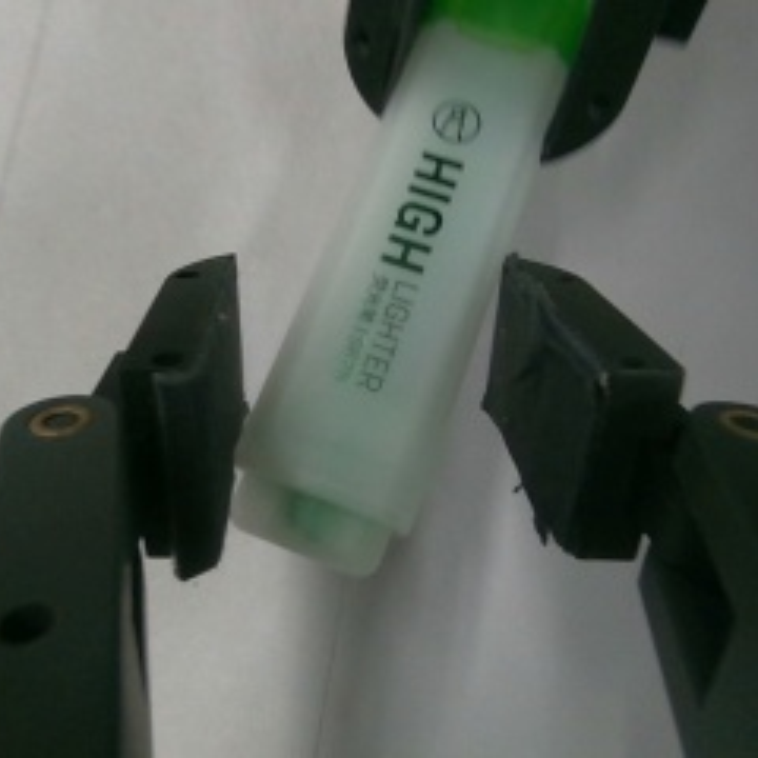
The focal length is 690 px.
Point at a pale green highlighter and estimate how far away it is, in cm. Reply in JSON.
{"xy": [348, 418], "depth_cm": 9.2}
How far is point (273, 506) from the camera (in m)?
0.087
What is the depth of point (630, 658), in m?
0.124
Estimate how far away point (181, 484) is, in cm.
8.4
